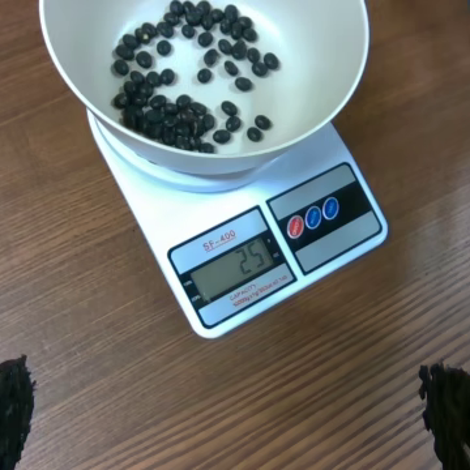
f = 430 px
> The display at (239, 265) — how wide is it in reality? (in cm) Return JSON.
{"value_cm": 2.0}
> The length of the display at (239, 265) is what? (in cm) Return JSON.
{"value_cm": 5.1}
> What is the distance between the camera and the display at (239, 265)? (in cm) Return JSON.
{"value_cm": 27.1}
